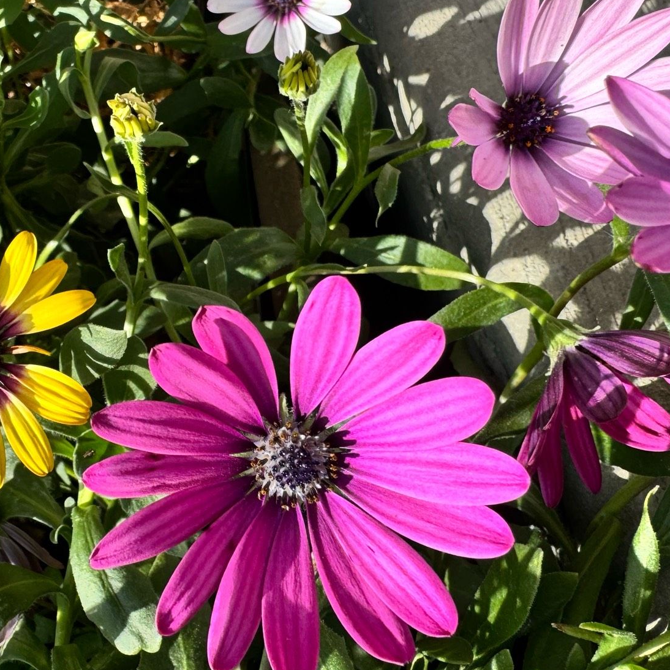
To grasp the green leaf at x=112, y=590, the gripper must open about 0.013 meters.
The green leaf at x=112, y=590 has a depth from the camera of 0.194 meters.
